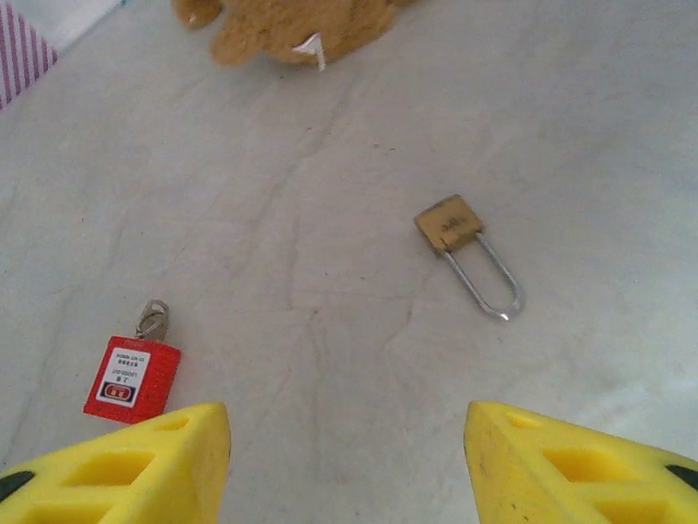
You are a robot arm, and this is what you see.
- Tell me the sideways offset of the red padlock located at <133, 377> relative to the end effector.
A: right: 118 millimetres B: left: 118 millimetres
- B
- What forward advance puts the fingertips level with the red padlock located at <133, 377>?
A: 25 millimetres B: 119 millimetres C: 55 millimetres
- B
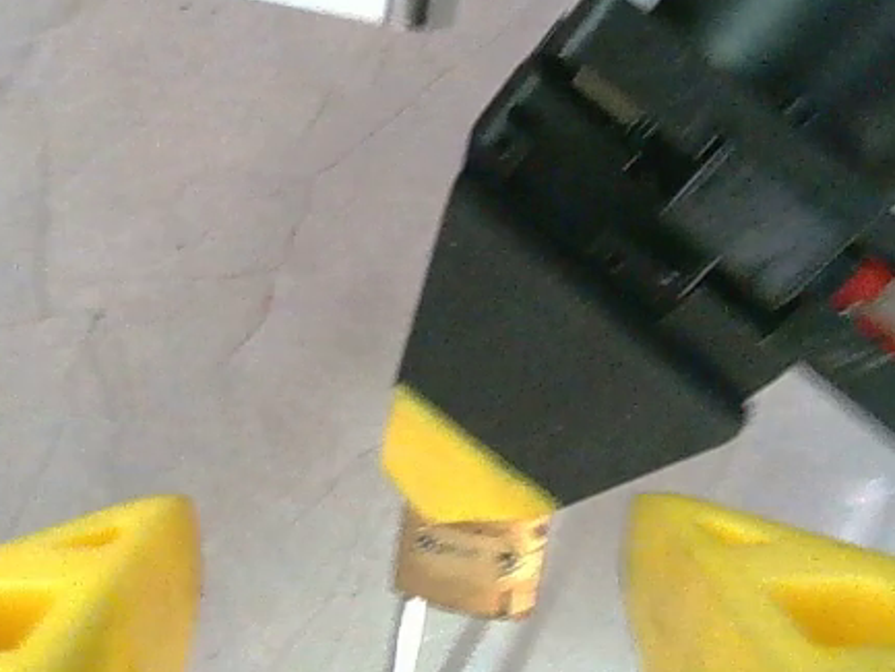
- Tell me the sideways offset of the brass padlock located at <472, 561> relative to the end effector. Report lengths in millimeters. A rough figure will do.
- right: 13 millimetres
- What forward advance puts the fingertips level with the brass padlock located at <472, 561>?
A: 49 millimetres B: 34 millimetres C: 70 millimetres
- A
